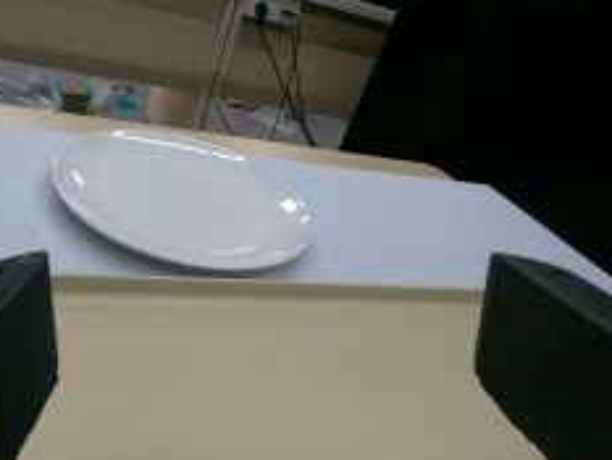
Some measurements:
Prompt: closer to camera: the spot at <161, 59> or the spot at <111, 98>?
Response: the spot at <161, 59>

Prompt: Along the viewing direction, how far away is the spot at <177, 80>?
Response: around 170 centimeters

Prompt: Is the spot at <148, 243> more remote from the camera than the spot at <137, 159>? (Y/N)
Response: N

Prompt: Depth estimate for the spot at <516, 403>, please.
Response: around 10 centimeters

